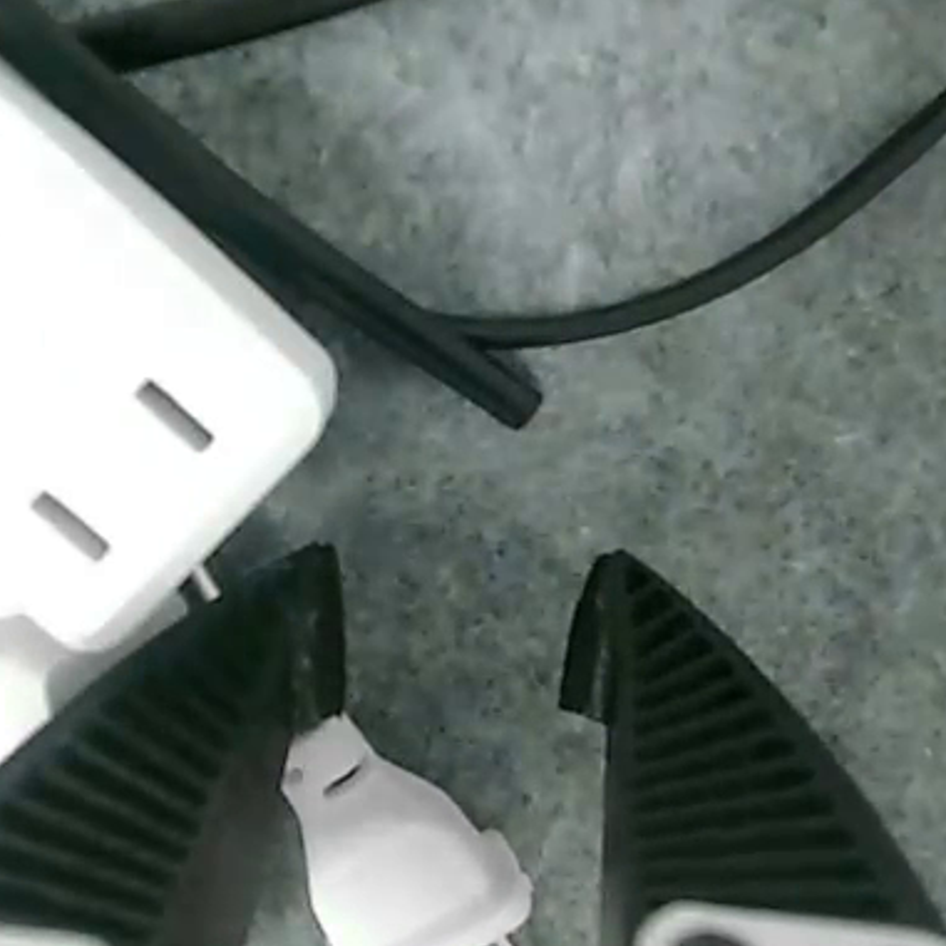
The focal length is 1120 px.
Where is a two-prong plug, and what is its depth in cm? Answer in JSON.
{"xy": [391, 877], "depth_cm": 11.8}
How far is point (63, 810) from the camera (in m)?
0.086
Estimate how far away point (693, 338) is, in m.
0.132
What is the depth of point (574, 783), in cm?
13.7
